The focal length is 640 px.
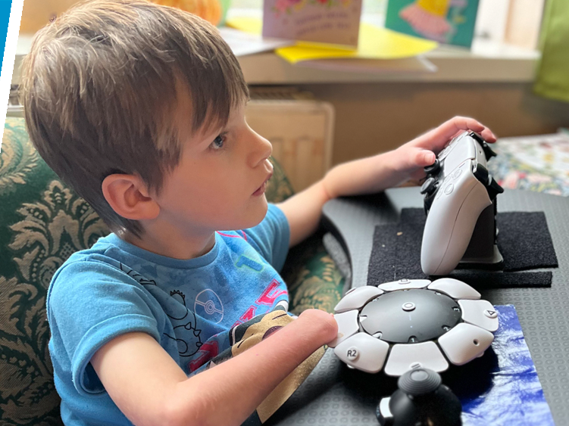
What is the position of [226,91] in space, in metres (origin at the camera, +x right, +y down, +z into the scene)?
(-0.06, -0.13, 0.70)

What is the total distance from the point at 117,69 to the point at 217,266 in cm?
29

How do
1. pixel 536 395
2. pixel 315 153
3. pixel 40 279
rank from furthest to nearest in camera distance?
pixel 315 153
pixel 40 279
pixel 536 395

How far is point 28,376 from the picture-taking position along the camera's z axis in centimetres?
85

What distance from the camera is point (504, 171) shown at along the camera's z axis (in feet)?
4.61

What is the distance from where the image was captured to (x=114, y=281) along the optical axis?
0.69 m

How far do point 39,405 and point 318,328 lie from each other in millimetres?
452

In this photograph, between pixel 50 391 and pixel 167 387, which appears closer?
pixel 167 387

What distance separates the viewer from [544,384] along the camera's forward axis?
583 millimetres

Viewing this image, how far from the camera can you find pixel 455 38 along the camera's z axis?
5.21ft

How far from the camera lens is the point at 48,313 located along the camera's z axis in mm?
743

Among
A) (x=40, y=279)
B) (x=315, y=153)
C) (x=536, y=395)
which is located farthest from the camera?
(x=315, y=153)

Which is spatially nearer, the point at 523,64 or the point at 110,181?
the point at 110,181

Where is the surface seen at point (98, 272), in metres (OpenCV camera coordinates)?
(-0.20, 0.06, 0.70)

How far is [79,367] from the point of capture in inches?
25.4

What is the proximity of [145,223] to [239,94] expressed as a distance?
0.63 feet

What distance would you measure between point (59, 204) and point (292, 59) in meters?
0.61

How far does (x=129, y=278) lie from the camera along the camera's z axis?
2.35 ft

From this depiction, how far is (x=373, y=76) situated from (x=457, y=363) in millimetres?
1015

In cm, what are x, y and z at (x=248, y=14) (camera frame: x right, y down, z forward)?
(-9, -51, 165)

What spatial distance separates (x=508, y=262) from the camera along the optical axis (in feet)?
2.59

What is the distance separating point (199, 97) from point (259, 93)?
2.48 feet

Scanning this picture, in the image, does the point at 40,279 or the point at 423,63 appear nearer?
the point at 40,279
